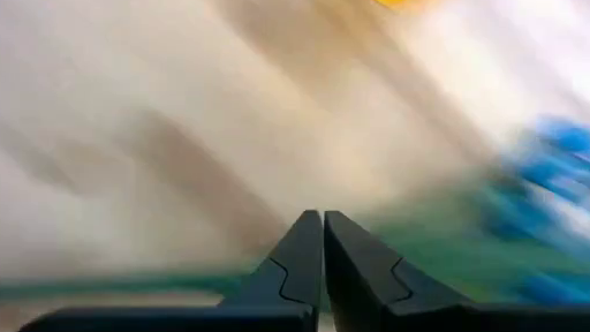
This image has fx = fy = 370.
the point at (37,0) depth estimate (inches) ... 5.0
depth to the point at (584,57) (inches) ... 8.8
additional distance the point at (551,185) beyond the point at (146,99) (inches) ... 2.4
nearer item, the point at (535,50) vs the point at (234,38) ... point at (234,38)
